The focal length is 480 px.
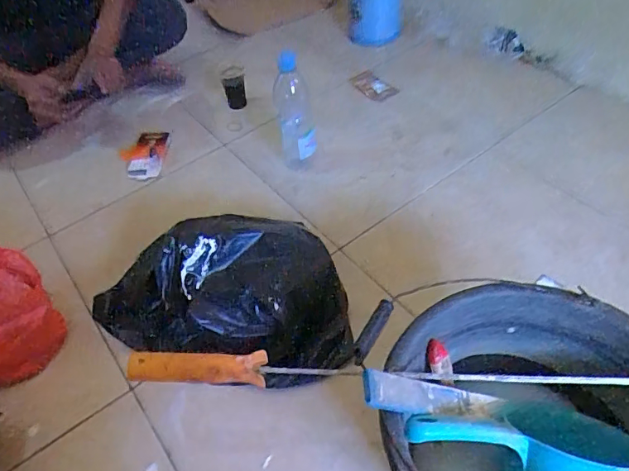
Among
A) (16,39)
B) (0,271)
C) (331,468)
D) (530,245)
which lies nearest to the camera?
(331,468)

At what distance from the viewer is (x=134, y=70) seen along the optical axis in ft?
3.93

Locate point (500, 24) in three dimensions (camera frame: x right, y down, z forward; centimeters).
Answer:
(40.3, -45.9, 104.2)

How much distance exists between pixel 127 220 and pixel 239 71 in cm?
43.5

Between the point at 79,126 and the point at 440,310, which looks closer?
the point at 440,310

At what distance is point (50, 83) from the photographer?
104.2 cm

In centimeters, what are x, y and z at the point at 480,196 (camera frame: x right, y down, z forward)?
(30.9, -7.3, 89.3)

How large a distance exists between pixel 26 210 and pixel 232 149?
0.51 metres

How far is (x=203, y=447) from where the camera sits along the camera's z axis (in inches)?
25.36

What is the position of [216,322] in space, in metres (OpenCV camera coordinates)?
(-0.140, 0.125, 0.687)

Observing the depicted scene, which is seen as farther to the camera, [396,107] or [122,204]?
[396,107]

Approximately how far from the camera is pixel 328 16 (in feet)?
3.73

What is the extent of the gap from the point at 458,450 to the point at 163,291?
43.8cm

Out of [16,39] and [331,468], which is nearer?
[331,468]

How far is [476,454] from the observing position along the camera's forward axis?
0.50 m

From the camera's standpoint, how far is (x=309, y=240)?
73.2 centimetres

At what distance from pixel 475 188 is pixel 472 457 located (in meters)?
0.53

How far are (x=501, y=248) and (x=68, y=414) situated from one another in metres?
0.73

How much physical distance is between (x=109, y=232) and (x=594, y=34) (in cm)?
112.8

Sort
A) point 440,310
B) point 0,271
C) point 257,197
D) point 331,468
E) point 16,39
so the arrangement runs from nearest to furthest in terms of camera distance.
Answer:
point 440,310 < point 331,468 < point 0,271 < point 257,197 < point 16,39

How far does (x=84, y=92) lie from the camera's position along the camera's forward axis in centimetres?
105.0

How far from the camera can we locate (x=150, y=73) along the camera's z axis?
3.850 ft

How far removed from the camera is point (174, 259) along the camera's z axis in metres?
0.67
